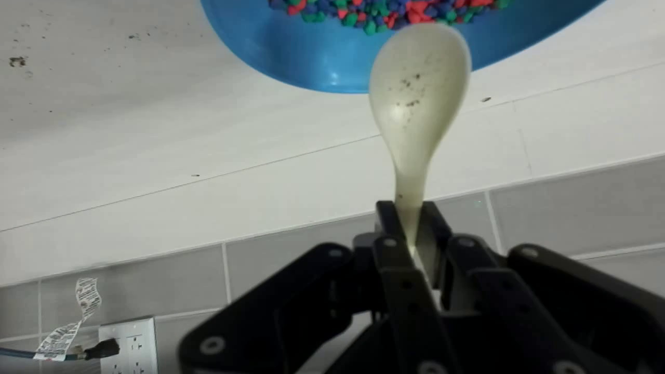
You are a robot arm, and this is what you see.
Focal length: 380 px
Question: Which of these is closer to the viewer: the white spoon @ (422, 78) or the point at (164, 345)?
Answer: the white spoon @ (422, 78)

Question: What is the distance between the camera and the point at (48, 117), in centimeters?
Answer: roughly 32.7cm

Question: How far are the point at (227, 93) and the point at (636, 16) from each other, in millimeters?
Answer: roughly 353mm

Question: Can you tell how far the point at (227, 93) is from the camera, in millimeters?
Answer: roughly 341mm

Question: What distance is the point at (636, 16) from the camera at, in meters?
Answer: roughly 0.318m

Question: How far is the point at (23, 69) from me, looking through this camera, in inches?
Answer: roughly 10.1in

